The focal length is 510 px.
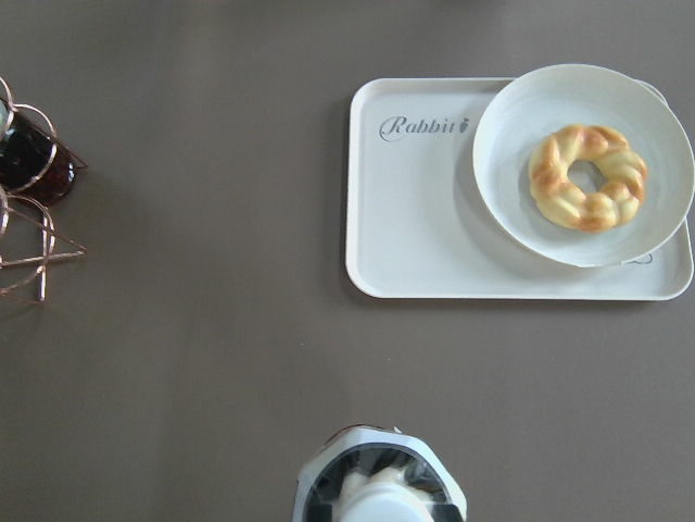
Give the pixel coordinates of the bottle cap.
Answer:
(380, 504)

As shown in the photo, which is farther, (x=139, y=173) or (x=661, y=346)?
(x=139, y=173)

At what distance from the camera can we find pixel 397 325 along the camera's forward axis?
17.81 inches

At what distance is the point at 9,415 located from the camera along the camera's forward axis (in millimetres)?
444

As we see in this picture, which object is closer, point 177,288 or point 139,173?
point 177,288

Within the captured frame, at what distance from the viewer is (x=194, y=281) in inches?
18.50

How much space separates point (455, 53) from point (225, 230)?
29.8cm

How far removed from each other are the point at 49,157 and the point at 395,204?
315mm

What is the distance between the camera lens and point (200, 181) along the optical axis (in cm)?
49.6

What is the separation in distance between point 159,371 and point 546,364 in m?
0.341

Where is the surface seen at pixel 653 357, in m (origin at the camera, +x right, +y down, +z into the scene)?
(0.265, 0.081, 0.437)

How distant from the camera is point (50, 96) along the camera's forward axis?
0.526m

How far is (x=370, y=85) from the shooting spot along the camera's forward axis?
505 millimetres

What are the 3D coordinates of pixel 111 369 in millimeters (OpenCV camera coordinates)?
(-212, 94, 451)

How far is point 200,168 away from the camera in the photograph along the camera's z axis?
49.9 centimetres

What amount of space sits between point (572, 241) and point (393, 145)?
0.623 feet

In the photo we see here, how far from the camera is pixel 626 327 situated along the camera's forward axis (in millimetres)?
444

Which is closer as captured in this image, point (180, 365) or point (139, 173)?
point (180, 365)
